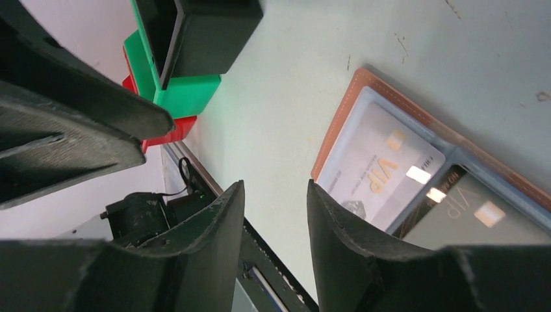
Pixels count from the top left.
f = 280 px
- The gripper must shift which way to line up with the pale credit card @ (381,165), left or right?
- right
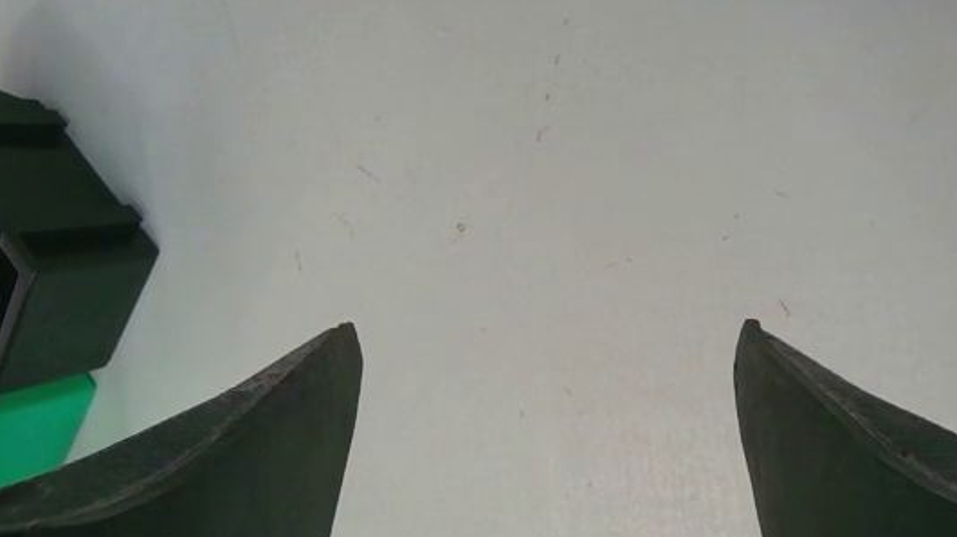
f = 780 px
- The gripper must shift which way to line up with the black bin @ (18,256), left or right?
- left
